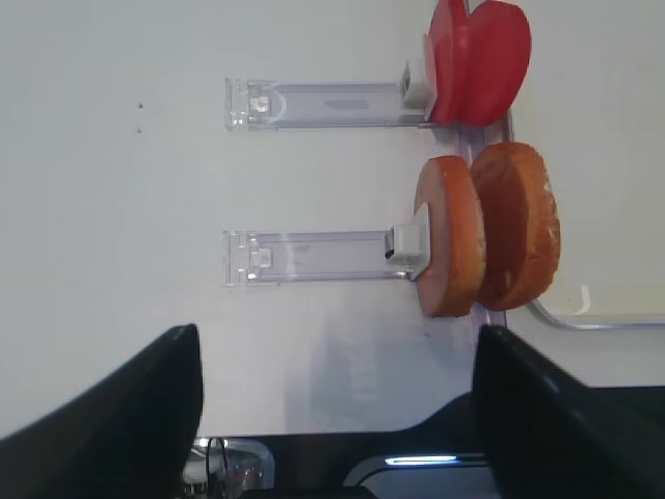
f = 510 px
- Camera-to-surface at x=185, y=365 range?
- 10.7 cm
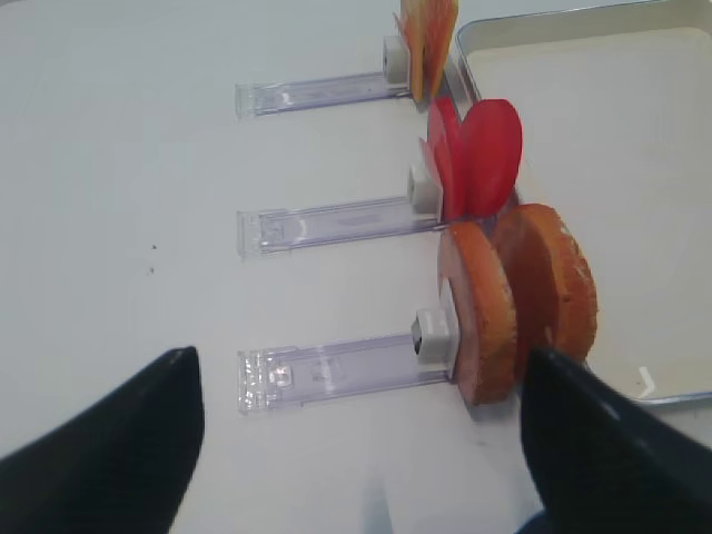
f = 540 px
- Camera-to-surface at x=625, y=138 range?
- 43.3 cm
